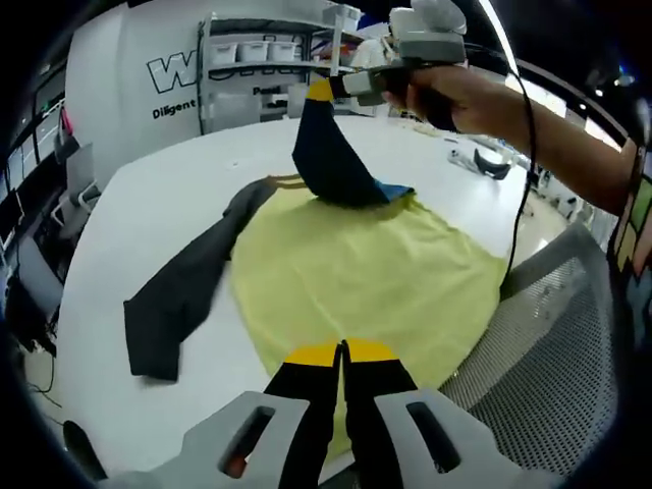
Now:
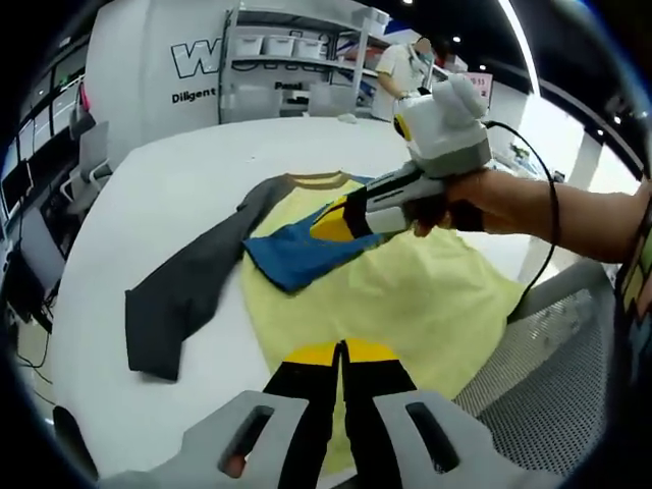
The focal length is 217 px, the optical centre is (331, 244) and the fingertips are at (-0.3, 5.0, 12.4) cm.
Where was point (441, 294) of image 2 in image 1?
[427, 276]
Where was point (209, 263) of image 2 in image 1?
[200, 268]
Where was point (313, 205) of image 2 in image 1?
[295, 203]
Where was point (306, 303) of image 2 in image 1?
[294, 297]
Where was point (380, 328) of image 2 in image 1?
[368, 315]
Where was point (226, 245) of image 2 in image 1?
[215, 250]
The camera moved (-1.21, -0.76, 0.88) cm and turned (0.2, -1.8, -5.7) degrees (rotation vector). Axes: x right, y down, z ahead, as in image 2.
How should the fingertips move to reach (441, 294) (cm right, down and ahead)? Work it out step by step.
Same point in image 1: (427, 276)
Lens distortion: too large to triangulate
Depth by eye: about 24.2 cm
Right of the camera: about 13.9 cm
Down from the camera: about 6.3 cm
Offset = (right, down, depth) - fingertips = (13.9, 6.3, 24.2) - (-0.3, 5.0, 12.4) = (14.2, 1.3, 11.8) cm
Between the fingers? no
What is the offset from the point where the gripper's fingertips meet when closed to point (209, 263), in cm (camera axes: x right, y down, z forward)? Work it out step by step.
Same point in image 1: (200, 268)
Lens distortion: too large to triangulate
Depth by eye: about 22.4 cm
Right of the camera: about -14.2 cm
Down from the camera: about 2.2 cm
Offset = (right, down, depth) - fingertips = (-14.2, 2.2, 22.4) - (-0.3, 5.0, 12.4) = (-13.9, -2.8, 10.0) cm
Between the fingers? no
